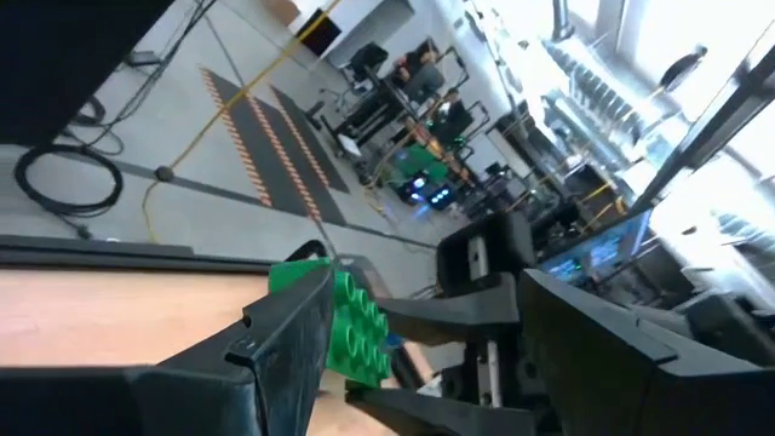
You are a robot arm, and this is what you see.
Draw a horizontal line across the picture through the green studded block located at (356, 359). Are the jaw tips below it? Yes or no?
No.
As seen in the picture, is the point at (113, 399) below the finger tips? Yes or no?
Yes.
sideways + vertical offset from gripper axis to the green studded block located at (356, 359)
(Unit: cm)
In gripper coordinates, pointing the fingers straight at the green studded block located at (356, 359) calls for a shift of 2.1 cm to the left and 2.8 cm down.
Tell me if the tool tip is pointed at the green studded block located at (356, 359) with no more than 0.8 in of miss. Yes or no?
No.
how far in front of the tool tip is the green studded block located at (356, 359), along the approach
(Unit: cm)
Counting only the direction the gripper points, the green studded block located at (356, 359) is ahead of the jaw tips by 0.6 cm.
